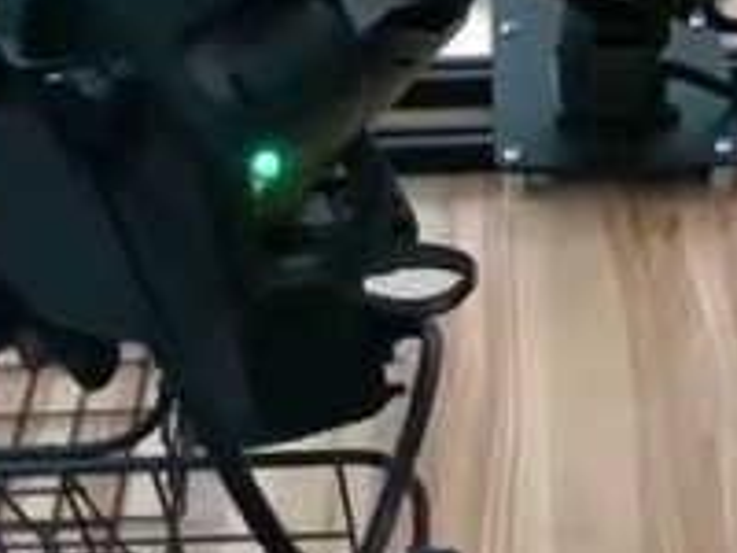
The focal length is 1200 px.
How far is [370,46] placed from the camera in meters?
0.270

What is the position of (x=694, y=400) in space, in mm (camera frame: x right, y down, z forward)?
(145, 55, 516)

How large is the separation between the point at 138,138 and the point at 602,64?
1.324 ft

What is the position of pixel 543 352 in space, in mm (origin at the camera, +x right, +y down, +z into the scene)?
(81, 35, 547)

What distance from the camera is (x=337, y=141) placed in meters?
0.271

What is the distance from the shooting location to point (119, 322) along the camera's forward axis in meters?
0.261

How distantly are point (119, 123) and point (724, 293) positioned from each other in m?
0.392

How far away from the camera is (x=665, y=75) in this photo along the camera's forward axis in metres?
0.613

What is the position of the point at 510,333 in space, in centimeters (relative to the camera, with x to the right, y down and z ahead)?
(6.7, 2.7, 55.7)

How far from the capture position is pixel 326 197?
0.278m

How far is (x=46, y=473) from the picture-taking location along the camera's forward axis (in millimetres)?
376

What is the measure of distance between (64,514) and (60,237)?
0.292 meters

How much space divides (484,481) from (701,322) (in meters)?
0.134

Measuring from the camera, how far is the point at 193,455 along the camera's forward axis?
0.372m

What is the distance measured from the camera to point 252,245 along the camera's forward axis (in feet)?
0.836

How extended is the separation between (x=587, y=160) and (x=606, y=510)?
19.8 cm

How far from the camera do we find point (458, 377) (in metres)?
0.543
